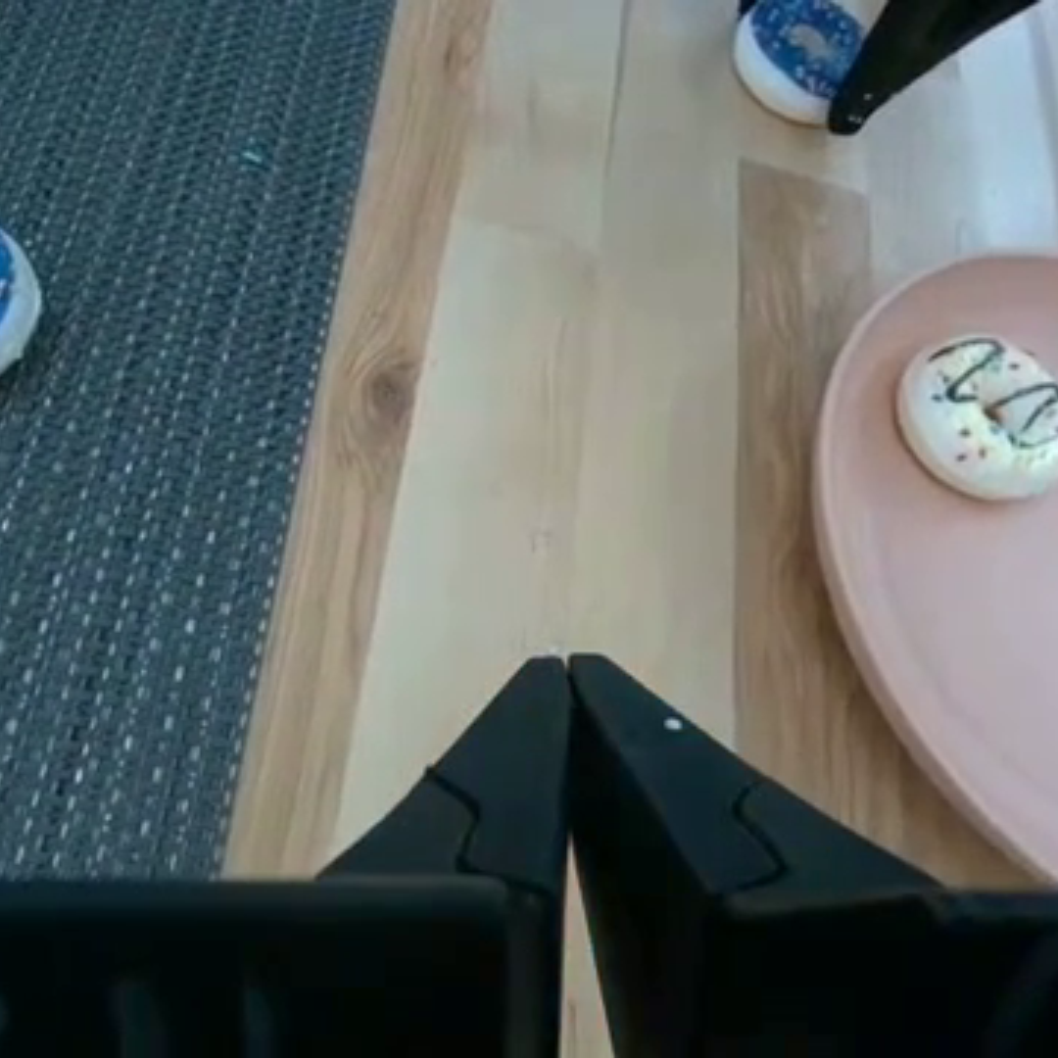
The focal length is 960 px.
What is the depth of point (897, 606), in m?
0.255
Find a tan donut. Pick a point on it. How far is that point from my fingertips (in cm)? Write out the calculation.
Where the fingertips would meet: at (574, 706), depth ≈ 11.0 cm
Tan donut: at (1000, 415), depth ≈ 27.0 cm
Ahead = object depth - fingertip depth = 27.0 - 11.0 = 16.0 cm
Right of the fingertips ≈ 13.6 cm
Down from the fingertips ≈ -5.4 cm
Distance = √(ahead² + right² + down²) = √(16.0² + 13.6² + (-5.4)²) = 21.7 cm
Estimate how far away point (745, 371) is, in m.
0.281
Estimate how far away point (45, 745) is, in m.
0.192
